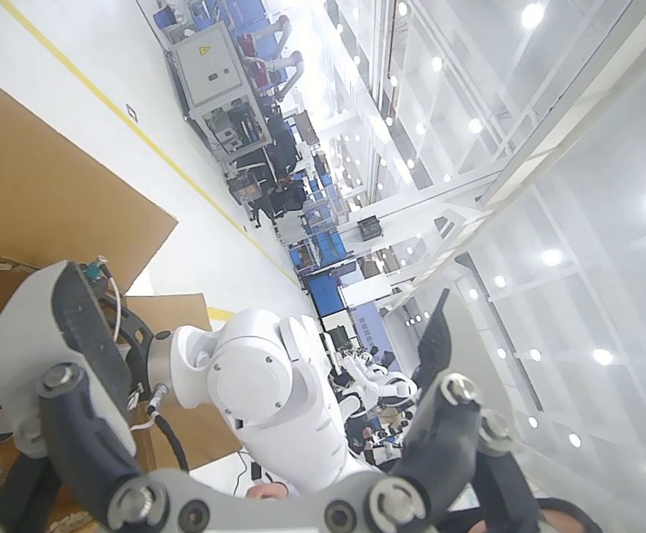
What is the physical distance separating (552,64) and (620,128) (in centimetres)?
122.8

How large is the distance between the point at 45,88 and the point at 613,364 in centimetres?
846.2

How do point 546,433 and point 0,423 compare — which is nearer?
point 0,423

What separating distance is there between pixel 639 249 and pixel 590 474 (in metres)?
5.265

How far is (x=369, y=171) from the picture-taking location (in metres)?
8.512

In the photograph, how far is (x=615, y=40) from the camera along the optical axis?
3.608m

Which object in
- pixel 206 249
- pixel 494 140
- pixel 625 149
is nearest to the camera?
pixel 206 249

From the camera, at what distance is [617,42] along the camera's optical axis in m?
3.593

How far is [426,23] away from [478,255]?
4963 mm

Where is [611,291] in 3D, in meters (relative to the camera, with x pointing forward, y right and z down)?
(5.949, 4.577, 0.395)

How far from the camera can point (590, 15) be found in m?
4.115

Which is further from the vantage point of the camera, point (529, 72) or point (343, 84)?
point (343, 84)

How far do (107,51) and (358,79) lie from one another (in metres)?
6.181

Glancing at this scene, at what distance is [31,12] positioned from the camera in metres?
1.654

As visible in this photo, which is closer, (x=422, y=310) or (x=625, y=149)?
(x=625, y=149)

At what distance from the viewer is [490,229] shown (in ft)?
26.606

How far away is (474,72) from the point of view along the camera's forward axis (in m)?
6.360

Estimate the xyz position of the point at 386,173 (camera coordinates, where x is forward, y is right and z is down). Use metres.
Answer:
(8.572, 1.489, -2.206)

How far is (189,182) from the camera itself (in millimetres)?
3320

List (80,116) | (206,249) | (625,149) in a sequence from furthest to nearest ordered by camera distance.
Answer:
(625,149), (206,249), (80,116)

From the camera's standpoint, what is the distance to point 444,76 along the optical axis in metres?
6.878

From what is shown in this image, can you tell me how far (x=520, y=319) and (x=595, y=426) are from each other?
2.416m

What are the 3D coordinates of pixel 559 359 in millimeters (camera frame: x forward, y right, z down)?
(7572, 4813, 1909)
